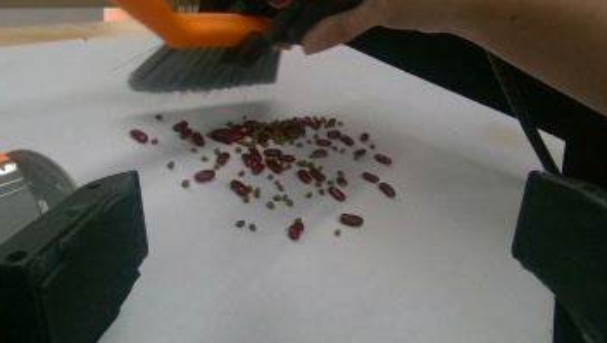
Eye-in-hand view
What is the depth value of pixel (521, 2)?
11 inches
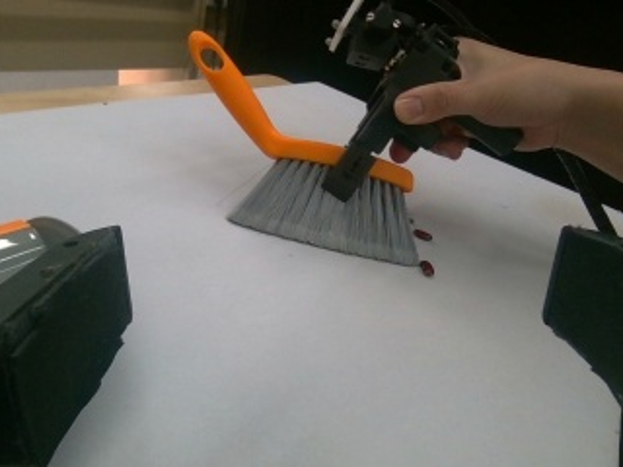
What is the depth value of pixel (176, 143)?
16 inches
